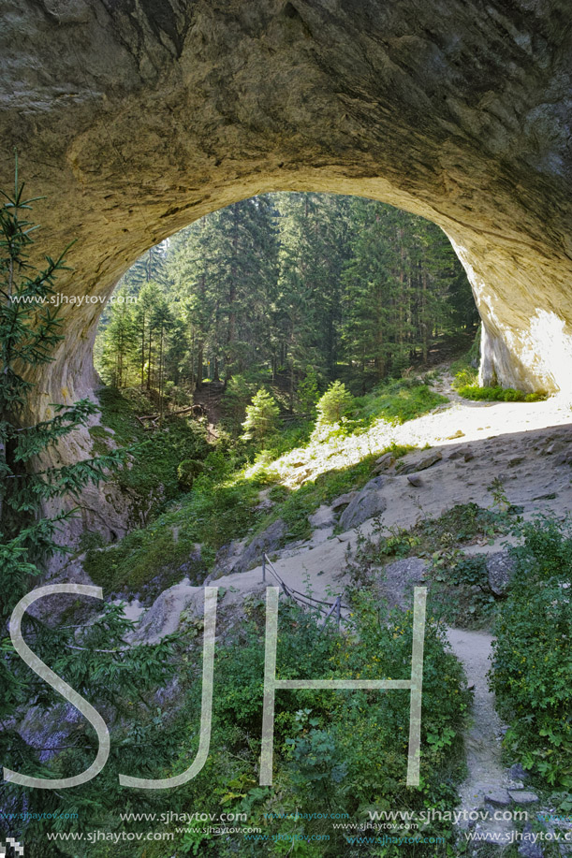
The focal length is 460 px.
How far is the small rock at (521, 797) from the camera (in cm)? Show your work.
Endpoints: (509, 796), (538, 797)
Physical size ~ 22.6 cm
Apparent size = sqrt((538 - 509)**2 + (797 - 796)**2) = 29 px
Depth = focal length * physical size / apparent size = 460 * 22.6 / 29 = 358.5 cm
